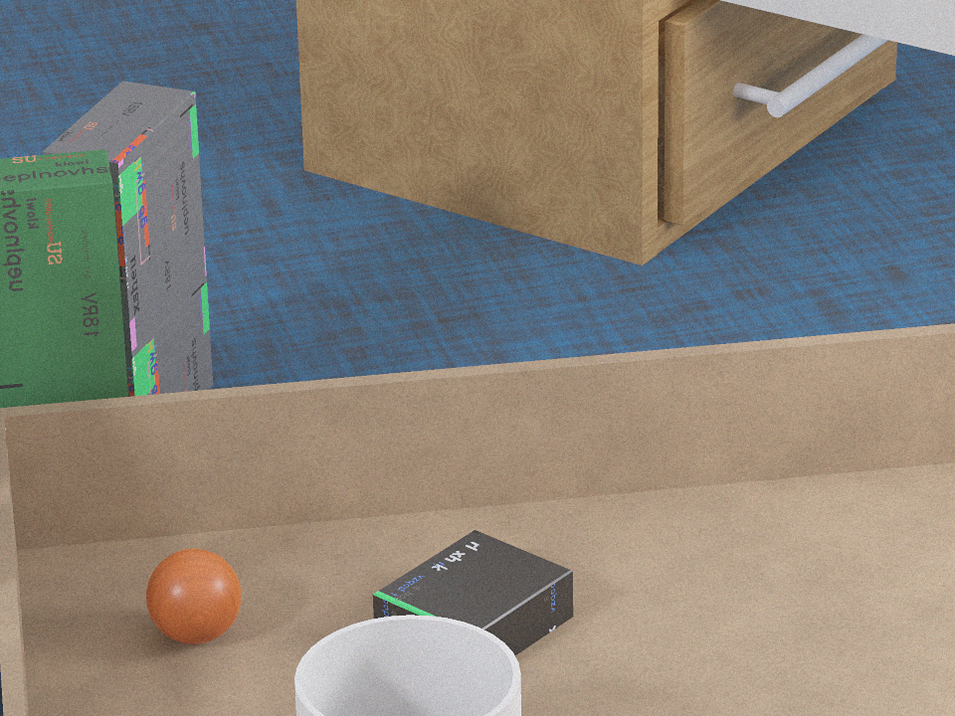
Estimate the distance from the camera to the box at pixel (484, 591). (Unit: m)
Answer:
approx. 1.63 metres
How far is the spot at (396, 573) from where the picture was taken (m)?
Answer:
approx. 1.69 metres
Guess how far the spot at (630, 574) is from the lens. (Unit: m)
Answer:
approx. 1.69 metres
